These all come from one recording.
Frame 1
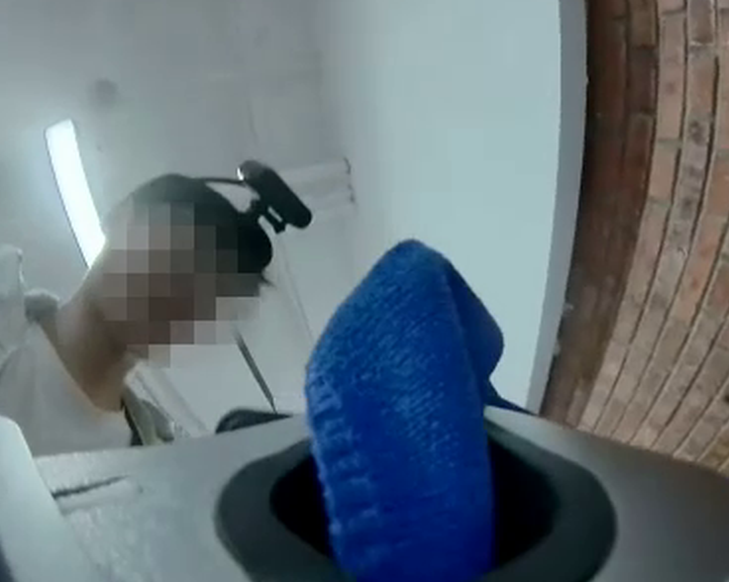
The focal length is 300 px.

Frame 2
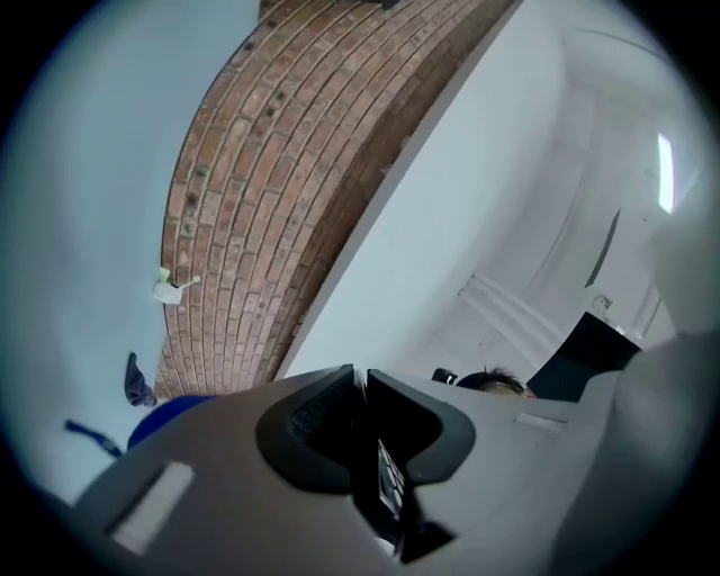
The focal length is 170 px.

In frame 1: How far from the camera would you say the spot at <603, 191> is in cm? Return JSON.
{"result_cm": 51.2}
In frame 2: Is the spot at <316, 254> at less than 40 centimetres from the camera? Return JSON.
{"result": false}
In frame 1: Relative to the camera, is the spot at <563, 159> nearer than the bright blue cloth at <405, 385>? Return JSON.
{"result": false}
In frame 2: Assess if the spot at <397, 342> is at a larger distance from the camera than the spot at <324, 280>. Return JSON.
{"result": true}
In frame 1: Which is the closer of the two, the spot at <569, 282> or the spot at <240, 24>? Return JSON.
{"result": "spot at <569, 282>"}
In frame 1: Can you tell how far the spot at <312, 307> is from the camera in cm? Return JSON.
{"result_cm": 229.4}
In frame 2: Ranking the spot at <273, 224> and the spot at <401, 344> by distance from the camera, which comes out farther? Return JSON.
{"result": "spot at <401, 344>"}
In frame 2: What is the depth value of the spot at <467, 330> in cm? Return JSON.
{"result_cm": 159.8}
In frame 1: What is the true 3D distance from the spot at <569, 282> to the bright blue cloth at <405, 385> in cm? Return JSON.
{"result_cm": 82.0}
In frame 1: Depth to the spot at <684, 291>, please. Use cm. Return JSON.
{"result_cm": 40.5}
